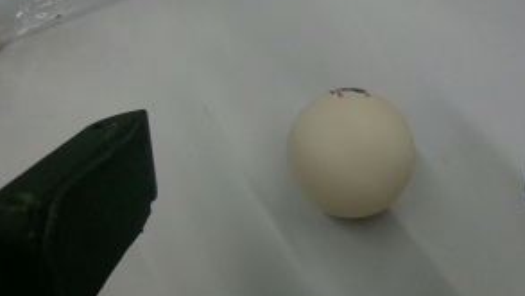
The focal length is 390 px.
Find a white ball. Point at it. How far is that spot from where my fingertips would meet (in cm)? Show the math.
Where the fingertips would meet: at (338, 122), depth: about 11.2 cm
White ball: at (353, 153), depth: about 10.6 cm
Ahead = object depth - fingertip depth = 10.6 - 11.2 = -0.6 cm
Right of the fingertips: about 0.4 cm
Down from the fingertips: about 0.8 cm
Straight-line distance = sqrt(ahead^2 + right^2 + down^2) = sqrt((-0.6)^2 + 0.4^2 + 0.8^2) = 1.1 cm
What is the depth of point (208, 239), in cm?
12.5
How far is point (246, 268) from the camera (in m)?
0.121
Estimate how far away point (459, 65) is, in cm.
16.5
